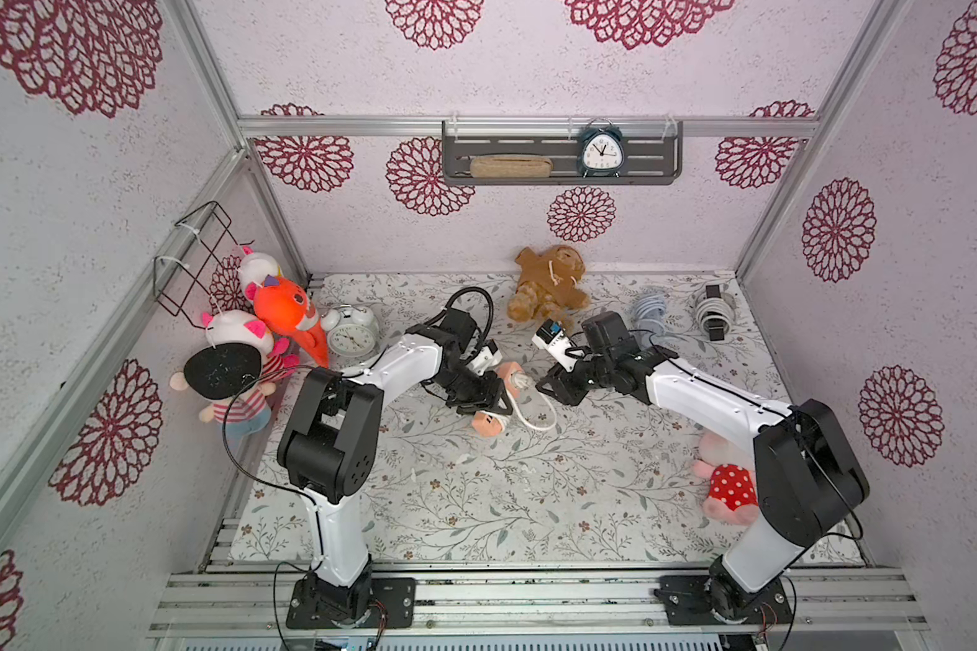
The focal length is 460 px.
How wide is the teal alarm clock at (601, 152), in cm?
9.9
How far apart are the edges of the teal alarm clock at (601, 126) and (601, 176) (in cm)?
9.6
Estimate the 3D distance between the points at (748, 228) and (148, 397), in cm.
132.3
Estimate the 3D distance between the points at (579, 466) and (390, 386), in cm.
48.0
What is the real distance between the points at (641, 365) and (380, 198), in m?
0.75
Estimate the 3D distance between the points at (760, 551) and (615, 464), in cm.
34.4
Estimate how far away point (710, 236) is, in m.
1.20
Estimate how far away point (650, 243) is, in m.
1.23
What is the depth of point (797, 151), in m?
1.01
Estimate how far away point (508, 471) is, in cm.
90.0
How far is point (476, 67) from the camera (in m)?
0.87
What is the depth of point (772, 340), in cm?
116.1
